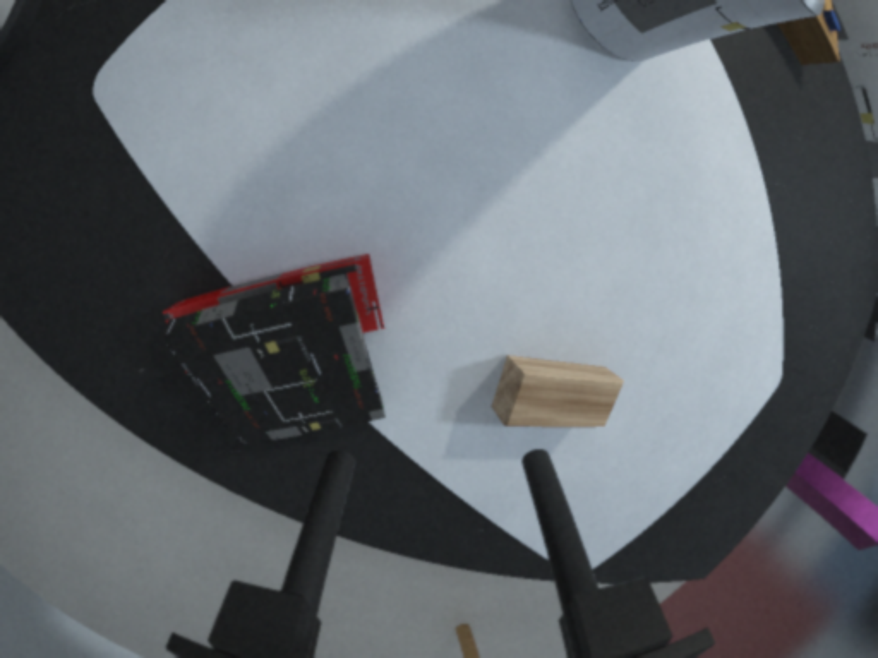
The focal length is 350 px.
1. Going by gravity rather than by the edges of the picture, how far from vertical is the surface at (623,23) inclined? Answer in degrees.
0
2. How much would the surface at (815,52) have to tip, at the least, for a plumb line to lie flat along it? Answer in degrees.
0
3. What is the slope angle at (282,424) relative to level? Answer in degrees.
20
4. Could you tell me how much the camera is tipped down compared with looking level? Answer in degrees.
67
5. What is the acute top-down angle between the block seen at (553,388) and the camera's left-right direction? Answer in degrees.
13
